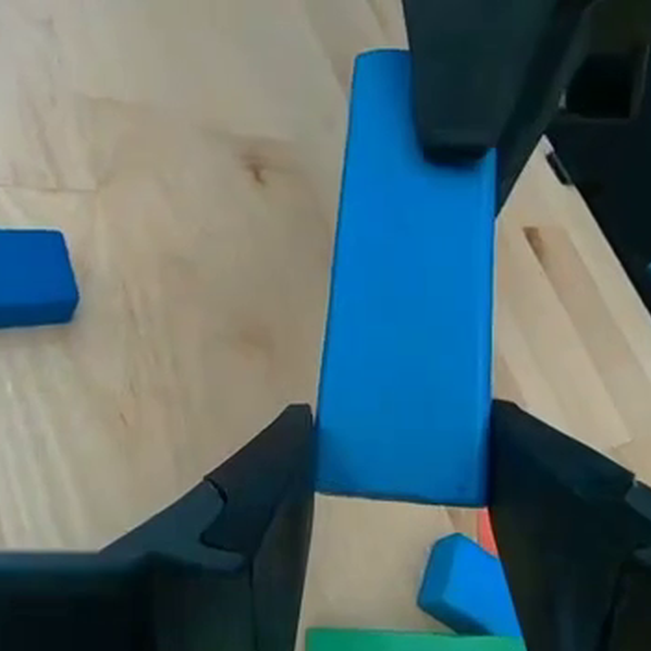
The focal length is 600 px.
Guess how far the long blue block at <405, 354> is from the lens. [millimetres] 102 mm
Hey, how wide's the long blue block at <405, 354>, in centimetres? 2.8 cm
